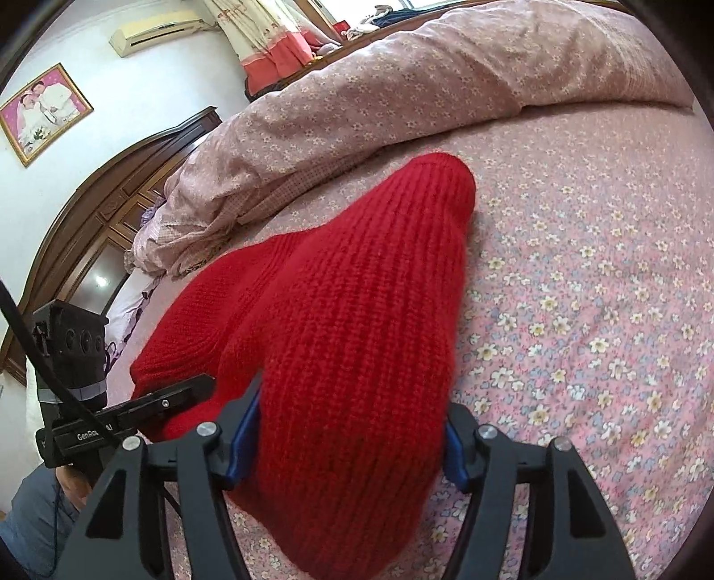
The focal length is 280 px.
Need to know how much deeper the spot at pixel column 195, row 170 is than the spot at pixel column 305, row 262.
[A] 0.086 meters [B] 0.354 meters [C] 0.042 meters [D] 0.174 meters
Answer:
[B] 0.354 meters
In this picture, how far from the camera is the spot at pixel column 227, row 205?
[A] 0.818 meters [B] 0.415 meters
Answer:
[B] 0.415 meters
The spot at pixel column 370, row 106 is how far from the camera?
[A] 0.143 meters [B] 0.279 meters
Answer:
[B] 0.279 meters
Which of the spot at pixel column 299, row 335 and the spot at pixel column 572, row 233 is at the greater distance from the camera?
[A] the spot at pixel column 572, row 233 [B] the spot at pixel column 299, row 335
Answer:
[A] the spot at pixel column 572, row 233
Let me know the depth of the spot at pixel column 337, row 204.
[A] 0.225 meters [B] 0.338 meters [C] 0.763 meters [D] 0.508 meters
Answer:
[B] 0.338 meters
